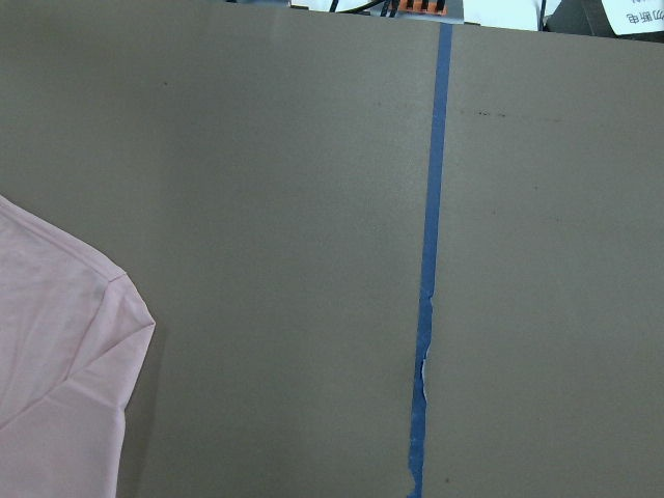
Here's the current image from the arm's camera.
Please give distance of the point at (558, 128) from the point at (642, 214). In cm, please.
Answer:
approx 9.0 centimeters
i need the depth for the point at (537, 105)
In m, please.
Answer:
The depth is 0.379 meters.
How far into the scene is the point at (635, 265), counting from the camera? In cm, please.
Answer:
I'd say 35.1 centimeters.
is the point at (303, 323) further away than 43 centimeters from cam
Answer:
nope
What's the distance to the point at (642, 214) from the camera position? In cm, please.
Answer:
Estimated at 36.0 centimeters.
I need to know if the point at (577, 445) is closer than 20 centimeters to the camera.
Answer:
nope
